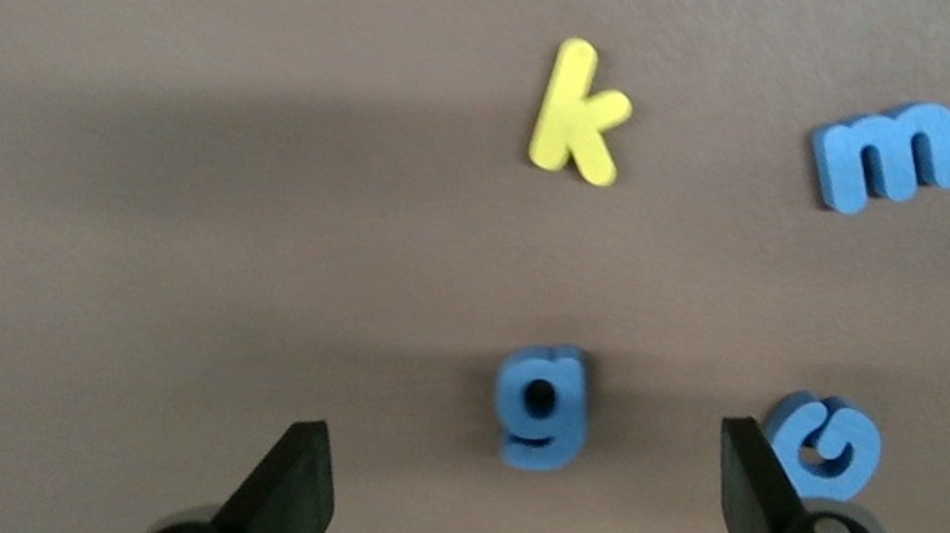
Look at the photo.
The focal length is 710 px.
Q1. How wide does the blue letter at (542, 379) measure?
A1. 24 millimeters

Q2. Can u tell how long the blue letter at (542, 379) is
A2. 34 millimeters

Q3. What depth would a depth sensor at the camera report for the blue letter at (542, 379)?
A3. 197 millimeters

